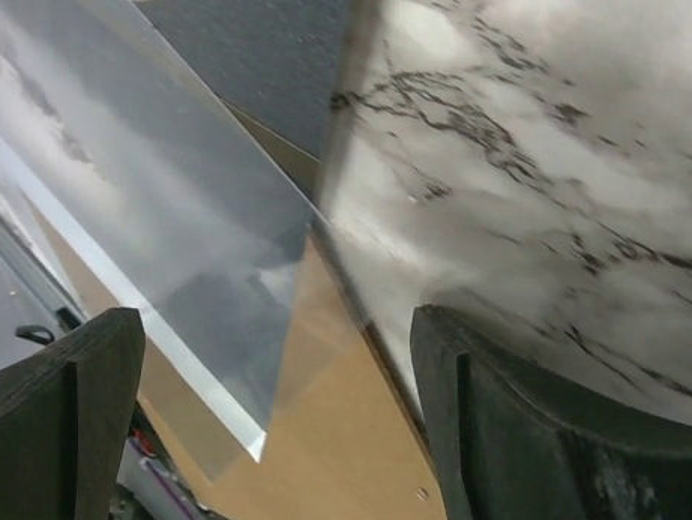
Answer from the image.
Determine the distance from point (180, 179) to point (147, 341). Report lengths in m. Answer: The distance is about 0.166 m.
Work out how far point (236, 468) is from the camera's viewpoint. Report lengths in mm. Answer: About 338 mm.
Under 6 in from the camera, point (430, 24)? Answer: yes
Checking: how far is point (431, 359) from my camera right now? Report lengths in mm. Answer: Roughly 135 mm.
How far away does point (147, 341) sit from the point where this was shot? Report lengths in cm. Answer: The camera is 34.2 cm from point (147, 341).
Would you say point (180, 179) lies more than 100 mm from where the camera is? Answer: yes
